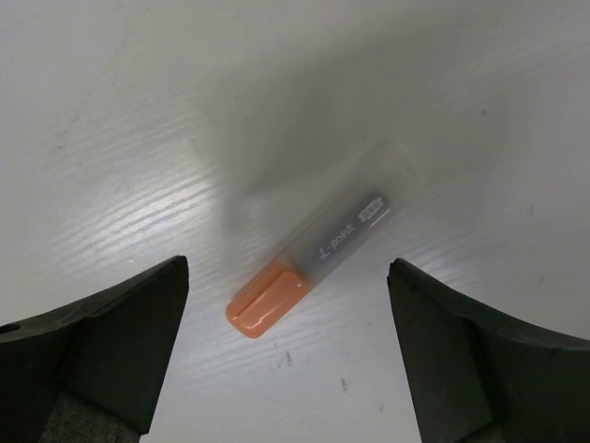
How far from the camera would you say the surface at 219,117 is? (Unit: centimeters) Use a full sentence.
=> The surface at 219,117 appears at a camera distance of 16.5 centimeters.
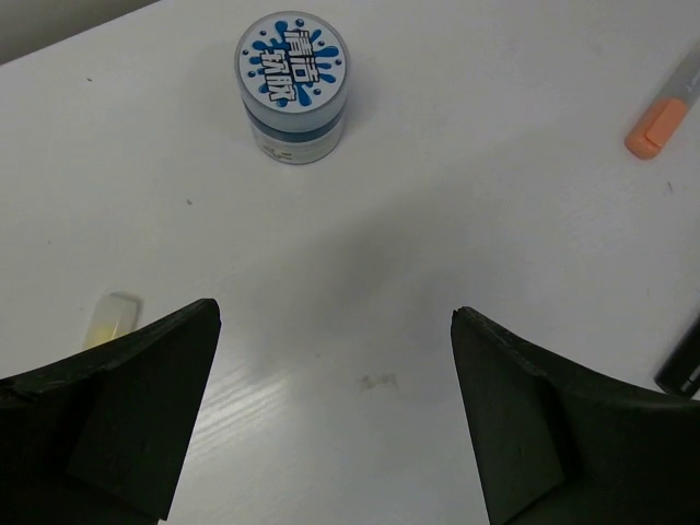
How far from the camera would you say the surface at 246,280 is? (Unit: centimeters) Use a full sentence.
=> The surface at 246,280 appears at a camera distance of 28.1 centimeters.
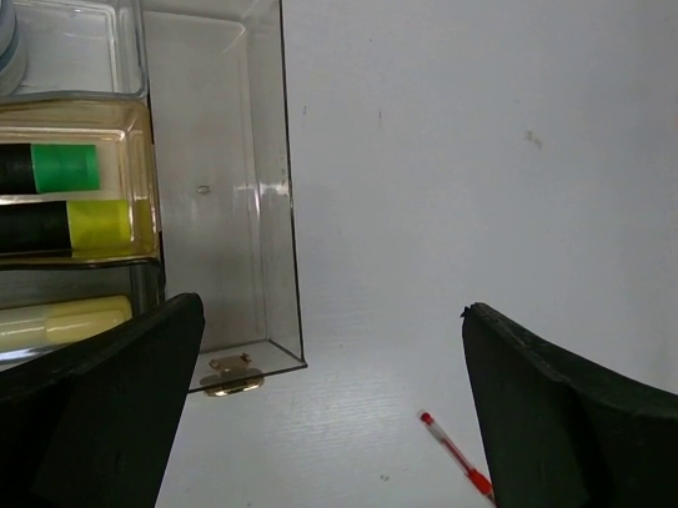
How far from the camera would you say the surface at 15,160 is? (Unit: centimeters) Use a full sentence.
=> The surface at 15,160 appears at a camera distance of 26.3 centimeters.
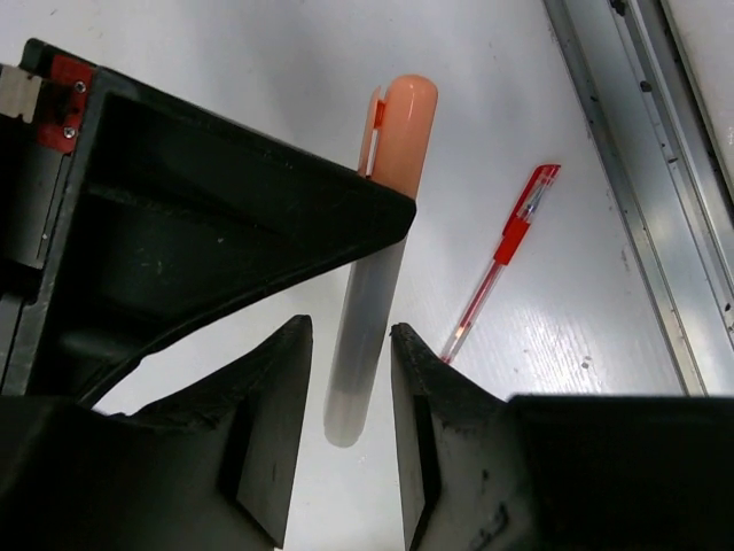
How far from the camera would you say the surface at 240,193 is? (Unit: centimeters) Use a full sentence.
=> The surface at 240,193 appears at a camera distance of 11.2 centimeters.
